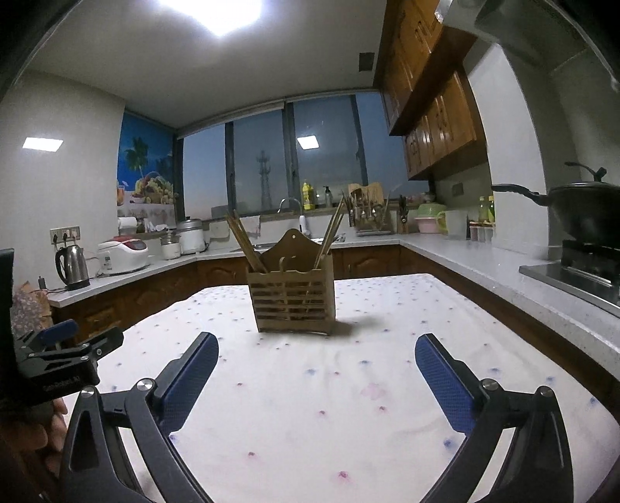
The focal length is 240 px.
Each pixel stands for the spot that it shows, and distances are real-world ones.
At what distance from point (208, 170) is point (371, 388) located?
2.616 meters

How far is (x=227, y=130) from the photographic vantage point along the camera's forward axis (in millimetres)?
2152

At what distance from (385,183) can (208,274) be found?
5.534 ft

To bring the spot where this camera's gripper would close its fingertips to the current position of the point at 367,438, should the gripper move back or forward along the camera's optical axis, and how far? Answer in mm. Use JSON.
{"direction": "forward", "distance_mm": 44}

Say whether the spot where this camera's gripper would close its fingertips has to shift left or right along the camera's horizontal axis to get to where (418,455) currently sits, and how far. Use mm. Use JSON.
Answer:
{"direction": "right", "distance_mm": 86}

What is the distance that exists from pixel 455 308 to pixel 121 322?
1.373 m

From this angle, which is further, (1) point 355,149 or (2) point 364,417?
(1) point 355,149

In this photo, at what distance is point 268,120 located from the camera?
2.099m

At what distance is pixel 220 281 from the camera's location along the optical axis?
5.347 feet

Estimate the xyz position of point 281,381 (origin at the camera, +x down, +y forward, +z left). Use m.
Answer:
(0.149, 0.278, 0.042)

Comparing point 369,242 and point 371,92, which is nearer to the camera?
point 369,242

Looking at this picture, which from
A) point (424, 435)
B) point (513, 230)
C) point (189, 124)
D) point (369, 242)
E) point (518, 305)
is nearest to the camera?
point (424, 435)

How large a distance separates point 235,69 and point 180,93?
575 millimetres

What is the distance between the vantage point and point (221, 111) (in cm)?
203.0

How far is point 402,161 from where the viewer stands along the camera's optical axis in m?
1.962

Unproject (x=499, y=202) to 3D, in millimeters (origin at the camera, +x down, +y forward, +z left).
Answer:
(-254, 723, -741)

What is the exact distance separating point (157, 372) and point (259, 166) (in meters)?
2.245

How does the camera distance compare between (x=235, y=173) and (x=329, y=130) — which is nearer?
(x=329, y=130)

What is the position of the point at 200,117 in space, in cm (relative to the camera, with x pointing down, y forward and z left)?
(-163.5, 203.5, 126.7)

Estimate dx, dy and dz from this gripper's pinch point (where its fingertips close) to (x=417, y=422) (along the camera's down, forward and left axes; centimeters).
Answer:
(11.6, 4.9, -9.8)

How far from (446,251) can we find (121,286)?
1.508 meters

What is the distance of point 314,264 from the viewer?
444 mm

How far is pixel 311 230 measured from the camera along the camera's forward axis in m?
2.007

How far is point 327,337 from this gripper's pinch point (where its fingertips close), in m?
0.277

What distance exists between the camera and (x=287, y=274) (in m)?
0.401

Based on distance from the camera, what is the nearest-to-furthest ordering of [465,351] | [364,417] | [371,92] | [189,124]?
1. [364,417]
2. [465,351]
3. [371,92]
4. [189,124]

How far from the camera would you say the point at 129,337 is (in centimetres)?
39.7
